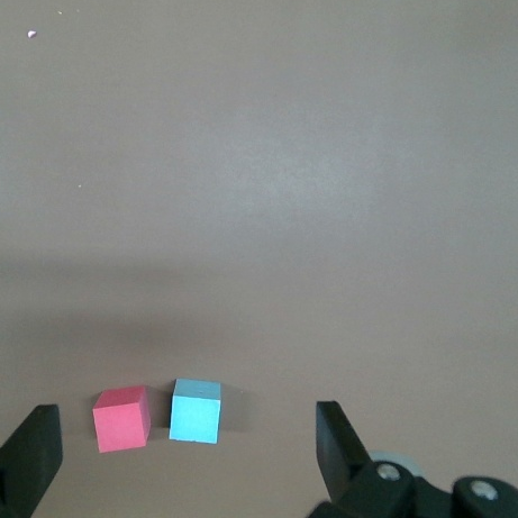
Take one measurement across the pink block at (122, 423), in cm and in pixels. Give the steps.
Real span ≈ 7.5 cm
Edges: (117, 389), (126, 448)
Span in the image = √((126 - 117)² + (448 - 389)²) = 60 px
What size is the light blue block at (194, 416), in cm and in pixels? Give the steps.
Real span ≈ 7.7 cm
Edges: (193, 440), (198, 380)
Span in the image = √((198 - 193)² + (440 - 380)²) = 60 px
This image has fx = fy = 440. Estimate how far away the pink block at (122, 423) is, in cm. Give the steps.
Distance from the camera = focal length · real span / span in the image = 440 · 7.5 / 60 = 55.0 cm
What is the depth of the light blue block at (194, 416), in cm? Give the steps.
Distance from the camera = focal length · real span / span in the image = 440 · 7.7 / 60 = 56.5 cm
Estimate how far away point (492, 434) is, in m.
0.617
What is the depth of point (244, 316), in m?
0.595
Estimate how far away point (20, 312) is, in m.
0.590
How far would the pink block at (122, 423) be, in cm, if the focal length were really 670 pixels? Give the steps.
Distance from the camera = focal length · real span / span in the image = 670 · 7.5 / 60 = 83.8 cm
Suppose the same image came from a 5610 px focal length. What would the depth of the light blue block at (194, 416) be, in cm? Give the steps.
Distance from the camera = focal length · real span / span in the image = 5610 · 7.7 / 60 = 720.0 cm
